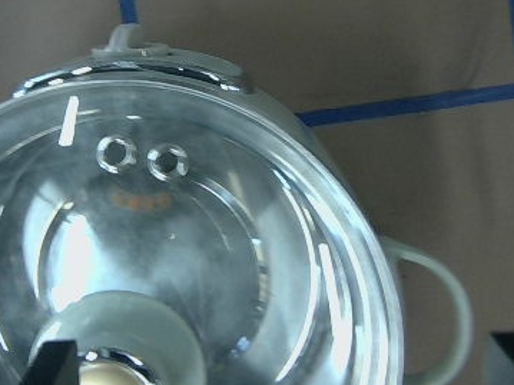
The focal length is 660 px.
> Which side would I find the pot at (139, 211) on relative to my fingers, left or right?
left
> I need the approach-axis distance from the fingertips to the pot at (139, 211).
~7.3 inches
